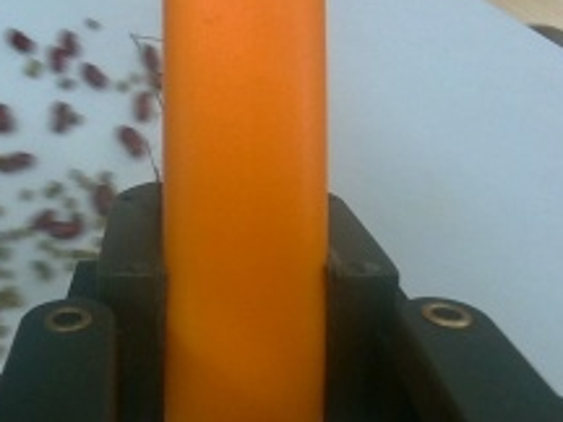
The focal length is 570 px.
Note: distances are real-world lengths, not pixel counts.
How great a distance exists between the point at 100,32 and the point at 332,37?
4.75 inches

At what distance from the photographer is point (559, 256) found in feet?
0.91

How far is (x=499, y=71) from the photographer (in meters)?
0.33

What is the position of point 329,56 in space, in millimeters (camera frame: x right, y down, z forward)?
(23, -80, 305)

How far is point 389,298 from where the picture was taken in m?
0.08

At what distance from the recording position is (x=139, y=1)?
292 millimetres

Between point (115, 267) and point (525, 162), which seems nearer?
point (115, 267)

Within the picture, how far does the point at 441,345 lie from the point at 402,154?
223mm

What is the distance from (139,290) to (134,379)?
1.2 centimetres

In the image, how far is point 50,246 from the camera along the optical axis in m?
0.22

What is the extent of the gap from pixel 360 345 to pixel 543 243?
225mm

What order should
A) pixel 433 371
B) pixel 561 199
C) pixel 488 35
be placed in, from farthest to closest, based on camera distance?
pixel 488 35 → pixel 561 199 → pixel 433 371

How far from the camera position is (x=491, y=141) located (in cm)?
30.0

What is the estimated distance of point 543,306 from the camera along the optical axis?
26.3 cm

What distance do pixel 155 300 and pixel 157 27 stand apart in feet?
0.79

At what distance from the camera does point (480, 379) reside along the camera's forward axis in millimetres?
64

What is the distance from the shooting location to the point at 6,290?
0.21 meters

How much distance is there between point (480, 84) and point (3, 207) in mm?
245

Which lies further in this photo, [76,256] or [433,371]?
[76,256]

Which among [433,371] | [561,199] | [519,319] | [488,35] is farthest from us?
[488,35]

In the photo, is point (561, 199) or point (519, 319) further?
point (561, 199)

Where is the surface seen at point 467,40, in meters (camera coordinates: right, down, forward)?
(0.098, -0.092, 0.332)

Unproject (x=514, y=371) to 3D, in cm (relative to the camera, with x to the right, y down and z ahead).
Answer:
(2.5, 1.7, 6.6)
